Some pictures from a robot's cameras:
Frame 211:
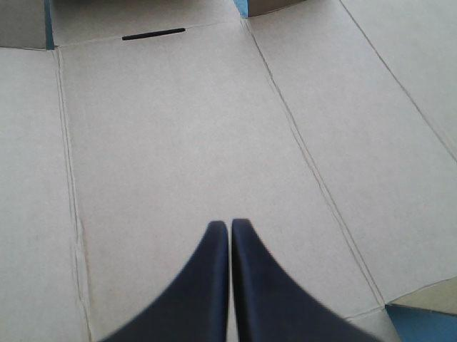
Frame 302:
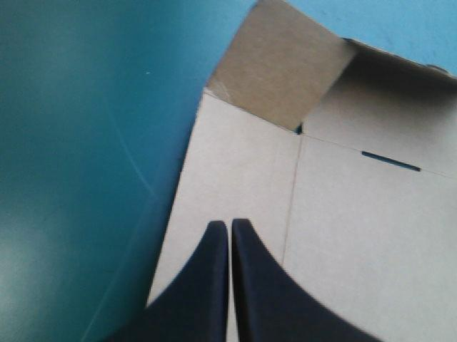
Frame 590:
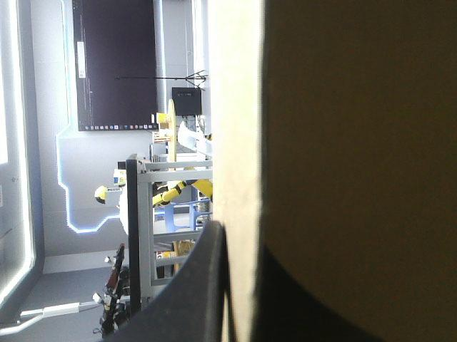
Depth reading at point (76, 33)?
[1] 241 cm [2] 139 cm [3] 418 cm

[3] 418 cm

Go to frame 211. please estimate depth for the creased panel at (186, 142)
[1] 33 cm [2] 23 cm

[1] 33 cm

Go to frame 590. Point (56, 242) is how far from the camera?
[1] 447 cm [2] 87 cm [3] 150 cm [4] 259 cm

[1] 447 cm

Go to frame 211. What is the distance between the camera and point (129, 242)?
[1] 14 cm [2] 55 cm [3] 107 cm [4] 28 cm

[4] 28 cm

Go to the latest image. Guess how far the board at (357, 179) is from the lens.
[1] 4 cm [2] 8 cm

[2] 8 cm

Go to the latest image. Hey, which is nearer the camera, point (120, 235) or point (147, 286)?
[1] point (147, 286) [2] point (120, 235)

[1] point (147, 286)

